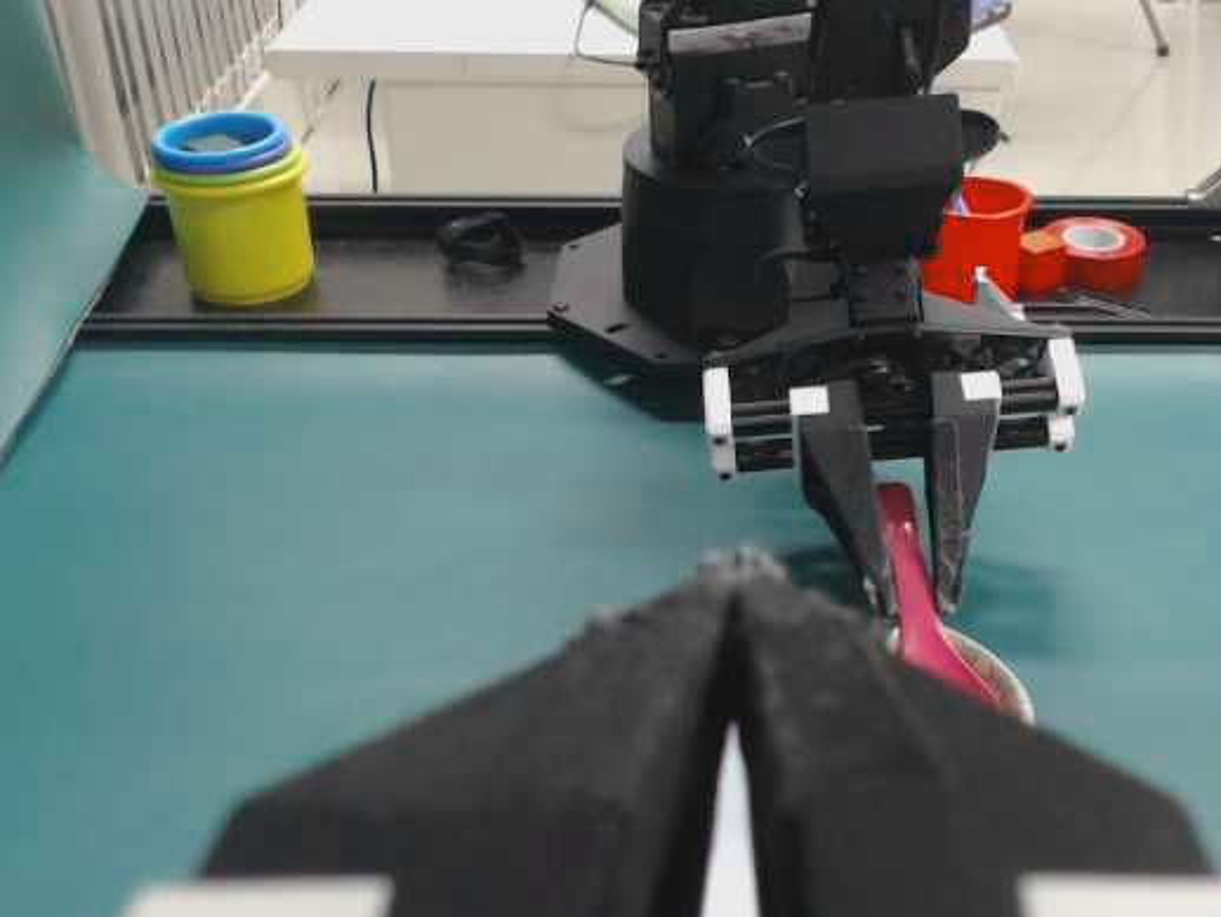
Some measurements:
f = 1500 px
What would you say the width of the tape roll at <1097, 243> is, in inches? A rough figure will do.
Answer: 2
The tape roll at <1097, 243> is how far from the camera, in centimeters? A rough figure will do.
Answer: 87
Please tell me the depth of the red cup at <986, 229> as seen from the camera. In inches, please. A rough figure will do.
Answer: 32
